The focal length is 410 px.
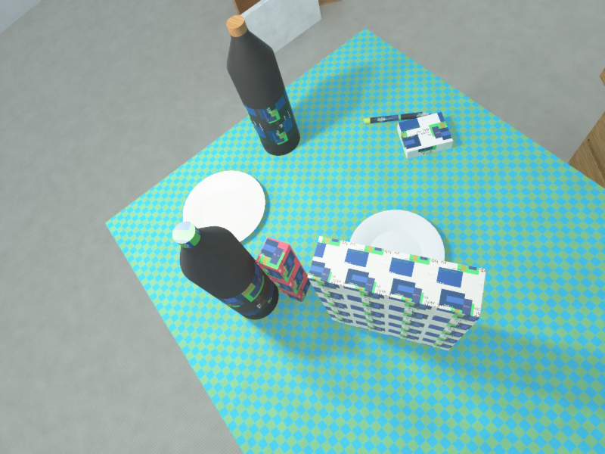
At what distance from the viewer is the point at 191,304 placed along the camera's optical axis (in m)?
0.797

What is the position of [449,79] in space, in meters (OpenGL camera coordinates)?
(0.745, 0.745, -2.053)

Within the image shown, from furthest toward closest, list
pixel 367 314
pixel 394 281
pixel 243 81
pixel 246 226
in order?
pixel 246 226 → pixel 243 81 → pixel 367 314 → pixel 394 281

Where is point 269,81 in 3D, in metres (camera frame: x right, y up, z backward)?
(-0.058, 0.258, -0.717)

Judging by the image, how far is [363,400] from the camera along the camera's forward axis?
669 millimetres

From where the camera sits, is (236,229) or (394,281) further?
(236,229)

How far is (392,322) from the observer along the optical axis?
59.7 centimetres

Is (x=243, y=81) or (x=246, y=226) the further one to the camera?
(x=246, y=226)

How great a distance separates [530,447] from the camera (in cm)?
60.0

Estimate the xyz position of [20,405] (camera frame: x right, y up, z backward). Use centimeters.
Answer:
(-123.5, -77.9, -177.2)

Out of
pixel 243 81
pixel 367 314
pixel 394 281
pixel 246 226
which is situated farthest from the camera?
pixel 246 226

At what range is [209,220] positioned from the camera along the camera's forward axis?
86.5 cm

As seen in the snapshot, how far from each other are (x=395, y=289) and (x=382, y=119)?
51.5 cm

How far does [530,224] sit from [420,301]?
403 mm

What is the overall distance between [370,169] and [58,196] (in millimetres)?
2029

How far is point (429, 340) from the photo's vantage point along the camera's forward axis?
643 millimetres

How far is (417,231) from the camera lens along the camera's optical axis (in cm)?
76.1

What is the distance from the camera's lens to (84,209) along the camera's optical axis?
2.157 m

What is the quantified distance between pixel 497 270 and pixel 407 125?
1.112 ft

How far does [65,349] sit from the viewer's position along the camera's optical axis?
6.042ft

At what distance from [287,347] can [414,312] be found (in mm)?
300

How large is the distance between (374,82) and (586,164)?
39.65 inches
